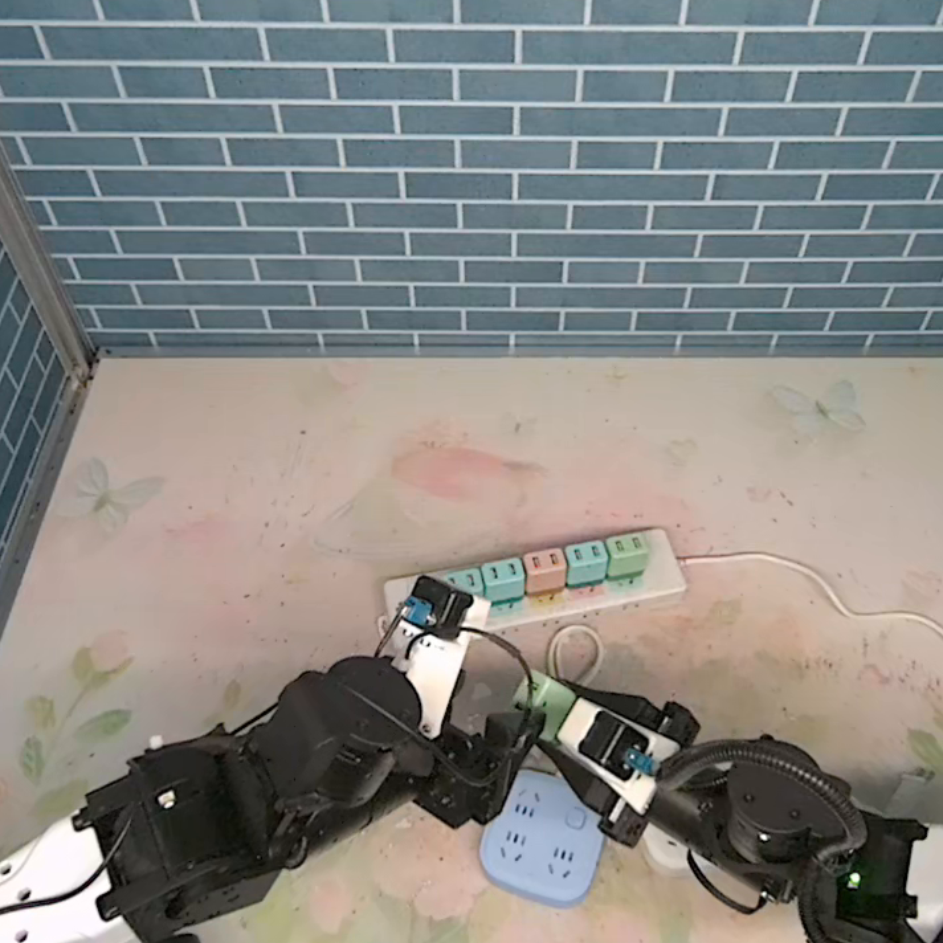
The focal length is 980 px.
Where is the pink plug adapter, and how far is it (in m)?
(545, 571), 0.950 m
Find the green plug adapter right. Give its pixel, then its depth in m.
(627, 556), 0.966 m
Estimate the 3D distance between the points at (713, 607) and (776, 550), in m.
0.110
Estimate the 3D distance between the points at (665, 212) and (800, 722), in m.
0.567
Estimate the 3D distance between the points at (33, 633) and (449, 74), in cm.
70.7
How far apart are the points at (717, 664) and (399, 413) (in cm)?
47.2
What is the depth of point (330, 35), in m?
0.947
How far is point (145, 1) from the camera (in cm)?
92.4
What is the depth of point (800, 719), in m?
0.934
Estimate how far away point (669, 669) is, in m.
0.966
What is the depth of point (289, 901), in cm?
82.4
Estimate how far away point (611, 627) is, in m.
0.981
